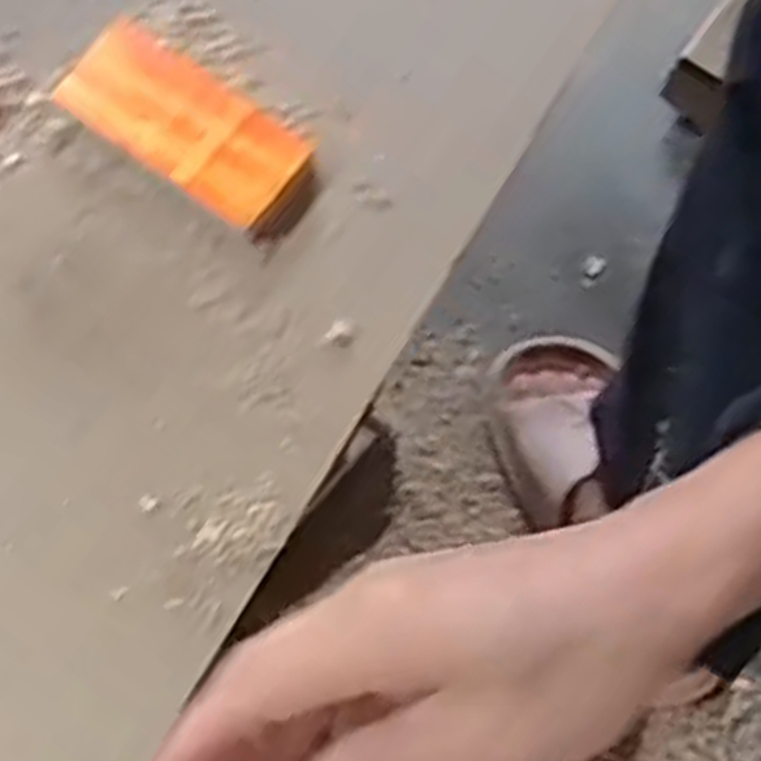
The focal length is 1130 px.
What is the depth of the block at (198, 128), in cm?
50.0
